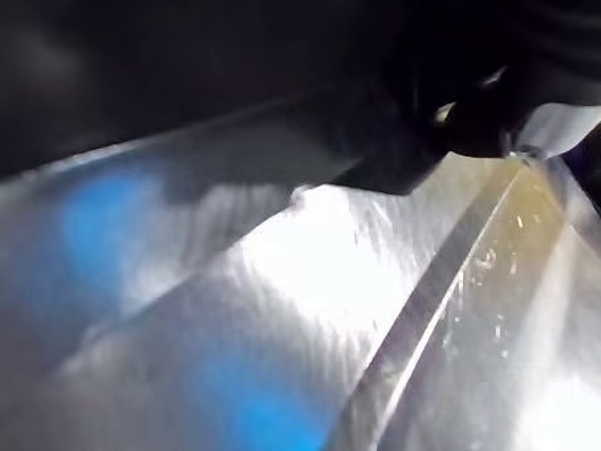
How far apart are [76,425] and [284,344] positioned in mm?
40

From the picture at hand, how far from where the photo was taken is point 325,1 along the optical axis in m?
0.091

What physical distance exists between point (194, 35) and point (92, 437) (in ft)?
0.226

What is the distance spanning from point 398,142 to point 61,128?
0.309 ft

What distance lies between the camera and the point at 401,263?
0.116 m

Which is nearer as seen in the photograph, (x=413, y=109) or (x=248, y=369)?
(x=248, y=369)

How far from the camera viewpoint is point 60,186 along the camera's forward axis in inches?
2.88

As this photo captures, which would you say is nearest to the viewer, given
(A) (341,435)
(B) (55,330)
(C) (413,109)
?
(B) (55,330)

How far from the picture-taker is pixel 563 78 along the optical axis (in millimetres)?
85

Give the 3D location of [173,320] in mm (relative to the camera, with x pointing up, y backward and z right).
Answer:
(-18, -78, -24)

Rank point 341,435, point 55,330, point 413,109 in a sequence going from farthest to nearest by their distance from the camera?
point 413,109 → point 341,435 → point 55,330

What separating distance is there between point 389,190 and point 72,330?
8.8cm

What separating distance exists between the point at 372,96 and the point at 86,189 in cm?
8.7

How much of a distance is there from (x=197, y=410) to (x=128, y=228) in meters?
0.036

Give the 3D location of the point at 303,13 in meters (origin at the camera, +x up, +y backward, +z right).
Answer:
(0.046, -0.089, 0.001)

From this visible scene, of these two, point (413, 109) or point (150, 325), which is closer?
point (150, 325)

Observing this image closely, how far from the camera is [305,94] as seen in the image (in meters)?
0.109

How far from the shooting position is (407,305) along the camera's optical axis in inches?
4.46

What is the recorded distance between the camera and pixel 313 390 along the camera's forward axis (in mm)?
88

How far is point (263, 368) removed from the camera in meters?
0.084

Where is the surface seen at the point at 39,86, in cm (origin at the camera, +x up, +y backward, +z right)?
(2.3, -6.6, -4.2)

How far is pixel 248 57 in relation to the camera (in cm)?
8.7

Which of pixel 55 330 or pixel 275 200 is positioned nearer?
pixel 55 330
